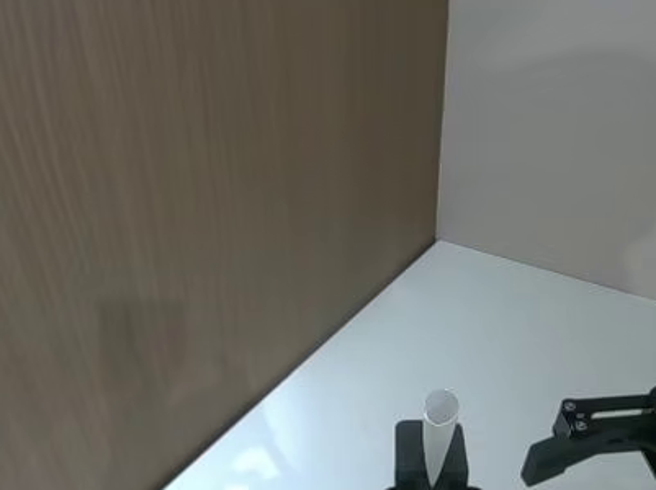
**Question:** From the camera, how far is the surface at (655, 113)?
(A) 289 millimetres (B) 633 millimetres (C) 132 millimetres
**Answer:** (B)

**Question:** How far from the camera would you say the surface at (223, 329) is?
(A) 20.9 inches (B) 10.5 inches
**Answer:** (A)

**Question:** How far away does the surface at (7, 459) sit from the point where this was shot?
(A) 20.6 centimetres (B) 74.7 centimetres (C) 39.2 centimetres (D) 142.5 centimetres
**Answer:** (C)

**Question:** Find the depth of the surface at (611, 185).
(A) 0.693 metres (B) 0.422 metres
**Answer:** (A)

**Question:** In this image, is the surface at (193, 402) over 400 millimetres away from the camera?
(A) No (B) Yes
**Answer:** (B)

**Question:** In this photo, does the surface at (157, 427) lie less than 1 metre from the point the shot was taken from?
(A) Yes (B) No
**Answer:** (A)

